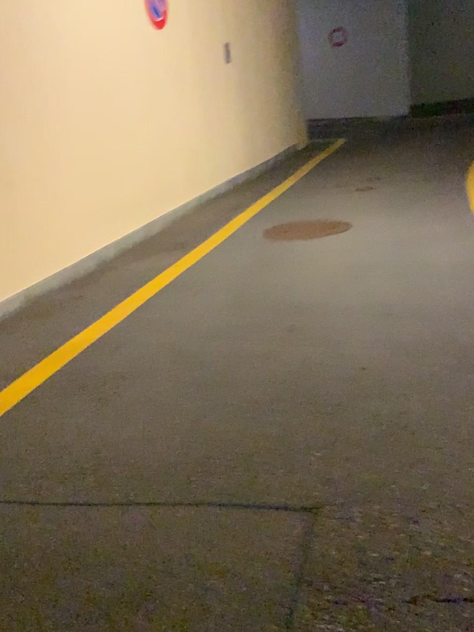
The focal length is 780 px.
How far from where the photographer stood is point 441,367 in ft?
11.4

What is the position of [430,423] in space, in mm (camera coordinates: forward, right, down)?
(2993, 736, 406)

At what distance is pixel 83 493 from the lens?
2.83 m

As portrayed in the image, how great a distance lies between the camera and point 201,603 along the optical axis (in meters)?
2.22

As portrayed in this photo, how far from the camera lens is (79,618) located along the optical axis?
2.24 meters

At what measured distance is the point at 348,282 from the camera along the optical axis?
478 centimetres

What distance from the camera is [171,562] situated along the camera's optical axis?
2.40 m

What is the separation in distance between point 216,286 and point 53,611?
2909 mm

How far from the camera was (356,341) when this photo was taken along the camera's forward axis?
3880 millimetres

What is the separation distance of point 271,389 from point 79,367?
105cm

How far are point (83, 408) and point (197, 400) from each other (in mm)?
501

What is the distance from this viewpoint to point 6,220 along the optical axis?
15.8 feet

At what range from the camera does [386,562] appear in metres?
2.26

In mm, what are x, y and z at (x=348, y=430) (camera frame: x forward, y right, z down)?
(3026, 430, 435)

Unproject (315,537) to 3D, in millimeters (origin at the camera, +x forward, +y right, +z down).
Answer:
(2416, 239, 663)
